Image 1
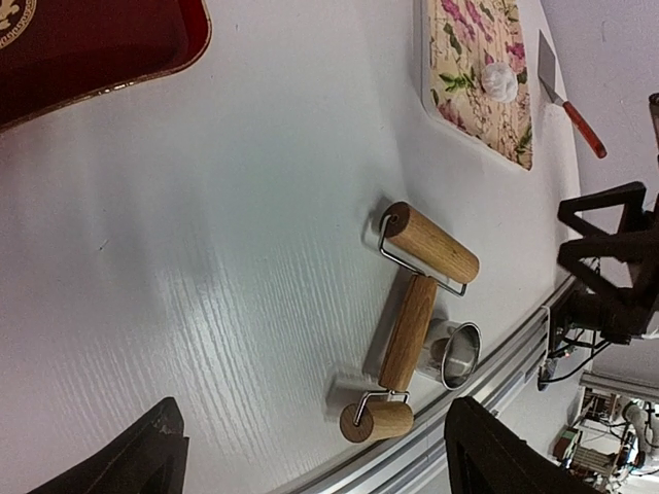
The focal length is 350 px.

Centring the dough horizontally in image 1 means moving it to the left.
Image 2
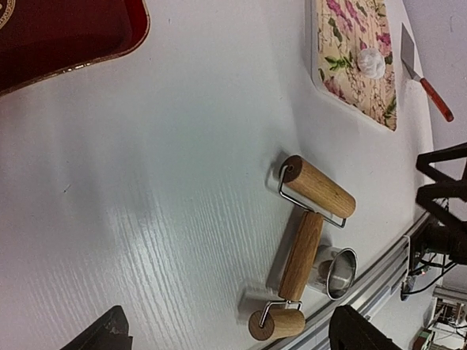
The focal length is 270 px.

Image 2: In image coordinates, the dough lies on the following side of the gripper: right.
